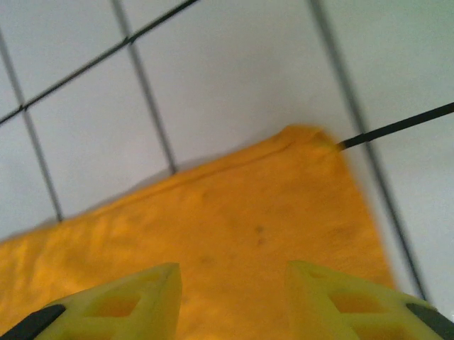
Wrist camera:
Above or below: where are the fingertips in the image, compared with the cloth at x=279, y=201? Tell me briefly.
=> In the image, the fingertips are below the cloth at x=279, y=201.
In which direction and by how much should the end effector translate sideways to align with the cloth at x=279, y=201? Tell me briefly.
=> 2.5 centimetres right or so.
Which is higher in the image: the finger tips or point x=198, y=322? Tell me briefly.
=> In the image, the finger tips appear higher than point x=198, y=322.
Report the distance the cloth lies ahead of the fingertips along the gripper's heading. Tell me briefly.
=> Looks like 5.3 centimetres.
